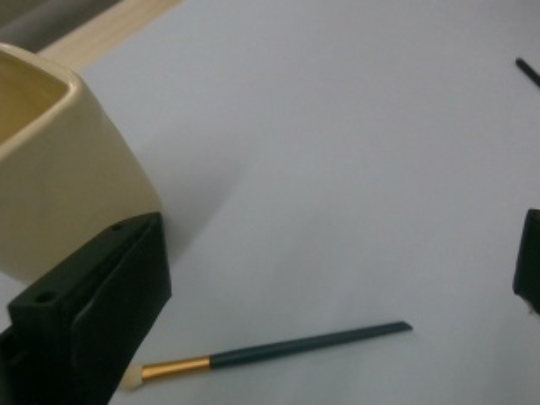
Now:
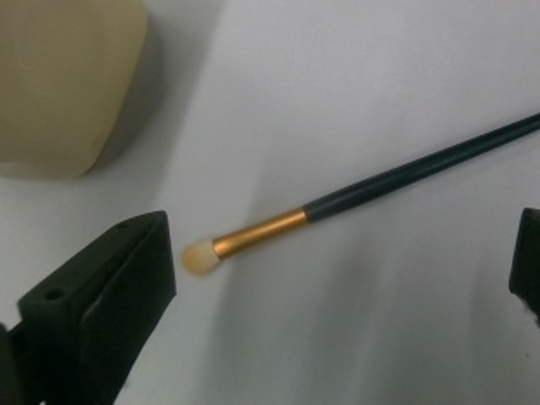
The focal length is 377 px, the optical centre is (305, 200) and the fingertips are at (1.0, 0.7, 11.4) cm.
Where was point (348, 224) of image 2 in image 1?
[241, 374]
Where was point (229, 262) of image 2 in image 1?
[149, 385]
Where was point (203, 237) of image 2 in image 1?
[138, 363]
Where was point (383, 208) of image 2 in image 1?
[273, 367]
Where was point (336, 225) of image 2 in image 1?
[232, 374]
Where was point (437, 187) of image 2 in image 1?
[309, 362]
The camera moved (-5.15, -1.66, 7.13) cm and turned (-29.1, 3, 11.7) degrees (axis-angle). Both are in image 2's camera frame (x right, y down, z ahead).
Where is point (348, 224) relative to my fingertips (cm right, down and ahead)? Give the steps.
Same point in image 1: (241, 374)
Lens distortion: small
With the camera's turn undone = (241, 374) rotated by (29.1, -3, -11.7) degrees = (242, 183)
Shift in x = 242 - 348 = -106 px
Pixels from centre = 242 - 305 = -63 px
Depth = (focal length * move right - pixels from centre * move ahead) / shift = (377 * (-5.15) - (-63) * 7.13) / (-106) = (-1941.55 - (-449.19)) / (-106) = -1492.36 / (-106) = 14.1 cm
Right of the camera = (x - centre x) * depth / focal length = (348 - 305) * 14.1 / 377 = 1.6 cm
Down from the camera = (y - centre y) * depth / focal length = (224 - 200) * 14.1 / 377 = 0.9 cm
From the fingertips = (right, down, depth) - fingertips = (1.6, 0.9, 14.1) - (1.0, 0.7, 11.4) = (0.6, 0.2, 2.7) cm
Is that point where the fingertips would close? no
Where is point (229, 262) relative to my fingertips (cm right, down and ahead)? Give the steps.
Same point in image 1: (149, 385)
Lens distortion: small
With the camera's turn undone = (149, 385) rotated by (29.1, -3, -11.7) degrees = (164, 209)
Shift in x = 164 - 229 = -65 px
Pixels from centre = 164 - 305 = -141 px
Depth = (focal length * move right - pixels from centre * move ahead) / shift = (377 * (-5.15) - (-141) * 7.13) / (-65) = (-1941.55 - (-1005.33)) / (-65) = -936.22 / (-65) = 14.4 cm
Right of the camera = (x - centre x) * depth / focal length = (229 - 305) * 14.4 / 377 = -2.9 cm
Down from the camera = (y - centre y) * depth / focal length = (262 - 200) * 14.4 / 377 = 2.4 cm
From the fingertips = (right, down, depth) - fingertips = (-2.9, 2.4, 14.4) - (1.0, 0.7, 11.4) = (-3.9, 1.7, 3.0) cm
Is that point where the fingertips would close? no
